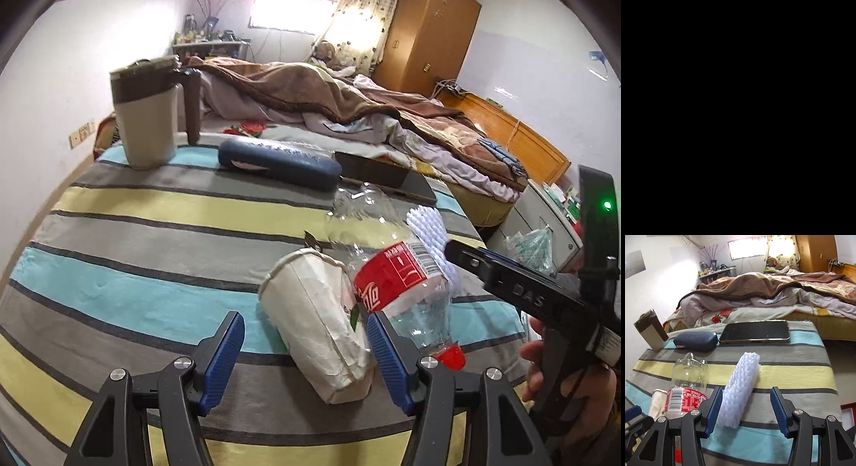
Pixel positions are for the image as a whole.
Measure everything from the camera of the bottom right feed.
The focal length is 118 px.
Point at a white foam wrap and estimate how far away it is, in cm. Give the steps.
Location: (740, 387)
Opposite edges: (726, 384), (751, 394)
Apparent size = √((751 − 726)² + (394 − 384)²) = 27 px
True size ≈ 3.4 cm
Distance = focal length × true size / apparent size = 118 × 3.4 / 27 = 14.9 cm
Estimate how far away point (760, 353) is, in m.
0.217
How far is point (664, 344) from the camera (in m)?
0.322
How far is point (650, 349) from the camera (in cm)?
34.5
